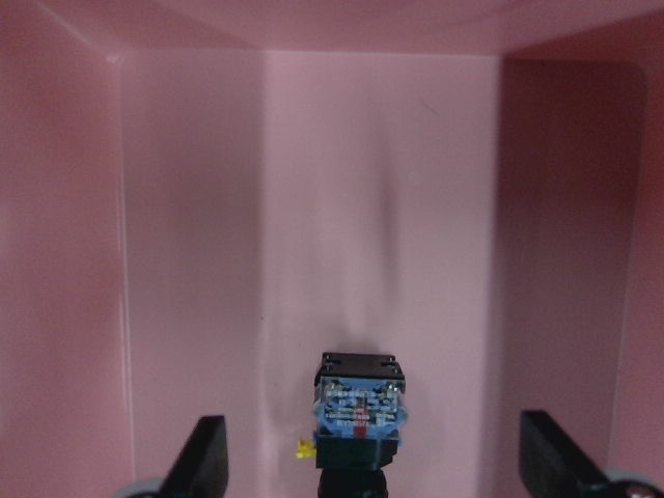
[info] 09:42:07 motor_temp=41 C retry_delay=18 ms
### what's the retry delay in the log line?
18 ms

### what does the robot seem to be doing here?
picking a small part from a bin

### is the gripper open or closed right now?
the gripper is open, with its two fingers spread wide apart.

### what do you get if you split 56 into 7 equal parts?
each part would be 8.

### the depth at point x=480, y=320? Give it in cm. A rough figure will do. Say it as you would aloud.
twenty-one centimetres

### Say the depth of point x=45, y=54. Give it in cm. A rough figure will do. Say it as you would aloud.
fifteen centimetres

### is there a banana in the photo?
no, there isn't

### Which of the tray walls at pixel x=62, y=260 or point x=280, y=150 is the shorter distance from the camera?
the tray walls at pixel x=62, y=260

